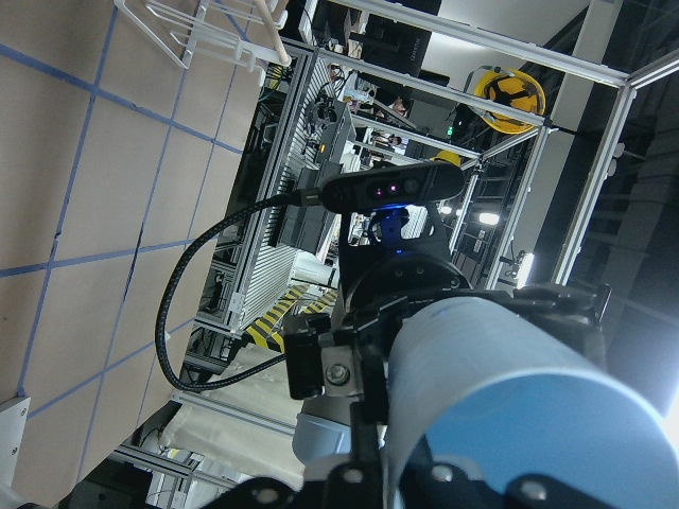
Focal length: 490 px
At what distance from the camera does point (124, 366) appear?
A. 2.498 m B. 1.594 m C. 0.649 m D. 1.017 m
D
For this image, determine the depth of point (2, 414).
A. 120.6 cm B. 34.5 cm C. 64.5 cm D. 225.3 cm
C
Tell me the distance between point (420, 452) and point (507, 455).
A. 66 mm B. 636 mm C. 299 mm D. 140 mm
A
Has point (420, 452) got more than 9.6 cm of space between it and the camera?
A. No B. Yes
B
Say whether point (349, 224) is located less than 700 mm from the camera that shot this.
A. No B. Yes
B
